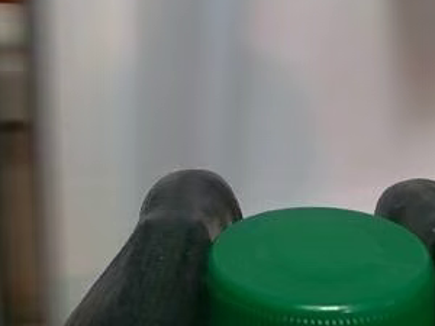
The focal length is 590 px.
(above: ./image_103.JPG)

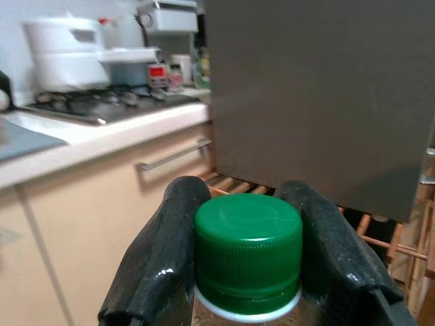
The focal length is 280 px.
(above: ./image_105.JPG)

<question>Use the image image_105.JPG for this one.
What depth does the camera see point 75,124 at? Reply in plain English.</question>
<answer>The range from the camera to point 75,124 is 22.9 inches.</answer>
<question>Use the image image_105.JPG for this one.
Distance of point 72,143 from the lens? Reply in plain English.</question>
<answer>The range from the camera to point 72,143 is 18.3 inches.</answer>
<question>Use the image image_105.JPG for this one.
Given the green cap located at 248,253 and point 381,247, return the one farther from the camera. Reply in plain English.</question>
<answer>Of the two, the green cap located at 248,253 and point 381,247, the farther is point 381,247.</answer>
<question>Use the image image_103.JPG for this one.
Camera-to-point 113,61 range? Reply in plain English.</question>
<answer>The camera depth at point 113,61 is 9.2 inches.</answer>
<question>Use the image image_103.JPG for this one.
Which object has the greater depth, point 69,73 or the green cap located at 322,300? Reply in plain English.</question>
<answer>Seen from the camera, of point 69,73 and the green cap located at 322,300 the further one is point 69,73.</answer>
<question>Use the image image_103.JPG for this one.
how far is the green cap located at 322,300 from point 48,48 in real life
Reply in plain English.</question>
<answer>The Euclidean distance from point 48,48 to the green cap located at 322,300 measures 7.9 inches.</answer>
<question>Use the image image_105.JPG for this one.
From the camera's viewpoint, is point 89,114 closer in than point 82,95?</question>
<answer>Yes.</answer>
